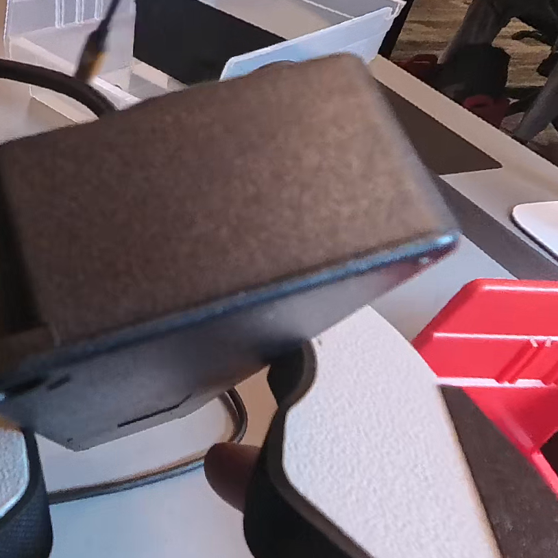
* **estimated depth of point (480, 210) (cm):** 51
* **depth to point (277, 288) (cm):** 5
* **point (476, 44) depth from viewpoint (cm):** 229
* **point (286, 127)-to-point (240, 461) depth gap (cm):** 9
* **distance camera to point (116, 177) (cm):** 5
